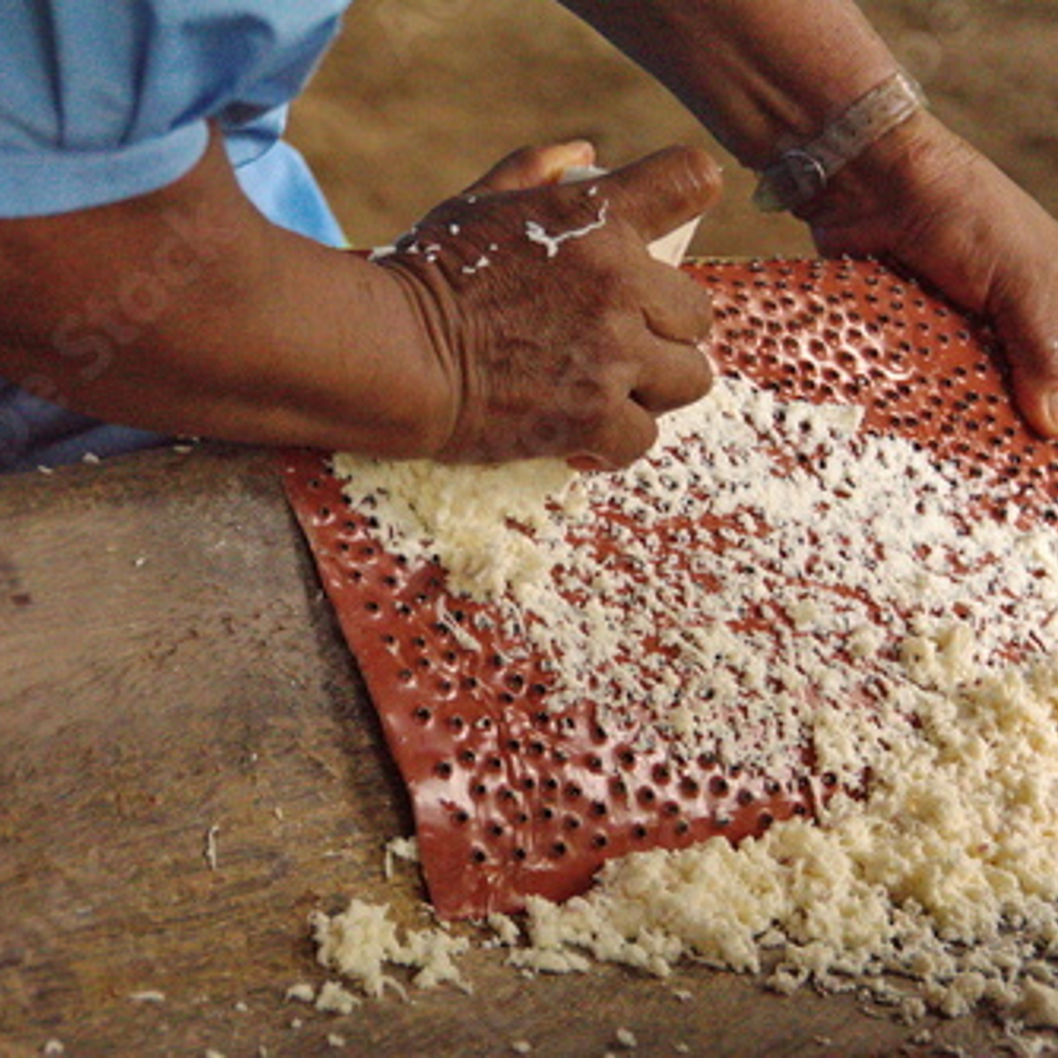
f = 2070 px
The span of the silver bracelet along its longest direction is 7.0 cm.
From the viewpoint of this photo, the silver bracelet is 71.3 cm away.
